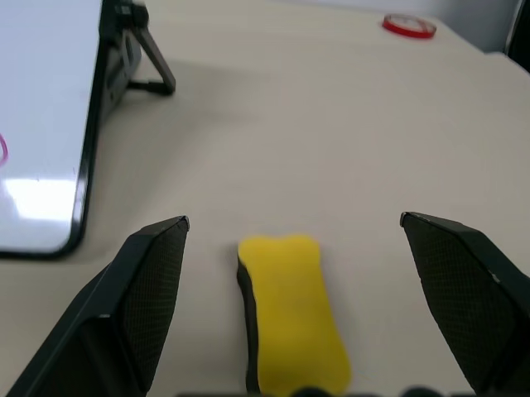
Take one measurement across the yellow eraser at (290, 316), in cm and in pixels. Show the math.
Actual size ≈ 4.2 cm
Edge pixels: (245, 320), (331, 313)
Size in the image = √((331 − 245)² + (320 − 313)²) = 86 px
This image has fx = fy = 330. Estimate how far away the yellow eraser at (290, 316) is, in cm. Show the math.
Distance = focal length × actual size ÷ size in the image = 330 × 4.2 ÷ 86 = 16.1 cm
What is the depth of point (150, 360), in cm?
7.1
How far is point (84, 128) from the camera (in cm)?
19.0
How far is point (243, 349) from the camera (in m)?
0.16
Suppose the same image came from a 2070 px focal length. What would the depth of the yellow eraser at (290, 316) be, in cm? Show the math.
Distance = focal length × actual size ÷ size in the image = 2070 × 4.2 ÷ 86 = 101.1 cm
